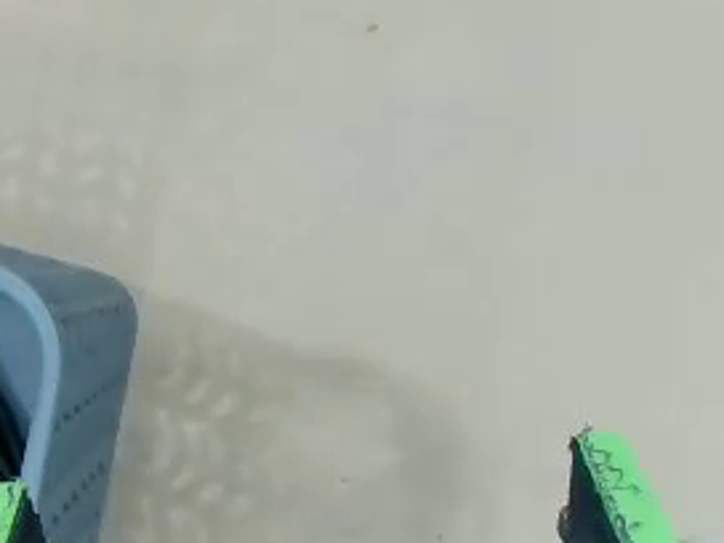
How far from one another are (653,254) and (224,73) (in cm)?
17.4

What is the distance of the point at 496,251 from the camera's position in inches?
13.83

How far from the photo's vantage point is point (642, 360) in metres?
0.35

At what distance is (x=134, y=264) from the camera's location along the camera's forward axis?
35.0cm

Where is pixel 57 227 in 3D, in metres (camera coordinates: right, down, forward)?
(-0.114, -0.015, 0.349)

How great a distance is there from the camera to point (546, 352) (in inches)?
13.95

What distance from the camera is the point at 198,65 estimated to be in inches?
13.60

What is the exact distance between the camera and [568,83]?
0.35 meters

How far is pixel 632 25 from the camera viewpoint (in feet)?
1.14

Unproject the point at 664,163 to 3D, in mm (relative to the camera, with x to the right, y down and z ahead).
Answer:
(114, -39, 350)

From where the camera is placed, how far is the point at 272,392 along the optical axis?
1.161 feet

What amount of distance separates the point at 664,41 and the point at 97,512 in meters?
0.28

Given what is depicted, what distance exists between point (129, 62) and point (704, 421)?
0.851 feet

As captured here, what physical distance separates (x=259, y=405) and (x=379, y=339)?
0.05 meters

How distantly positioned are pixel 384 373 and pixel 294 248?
0.06 m

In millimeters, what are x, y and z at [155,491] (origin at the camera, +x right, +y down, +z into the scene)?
(-78, 85, 356)

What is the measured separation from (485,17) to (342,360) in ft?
0.45

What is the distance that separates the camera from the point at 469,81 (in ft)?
1.14
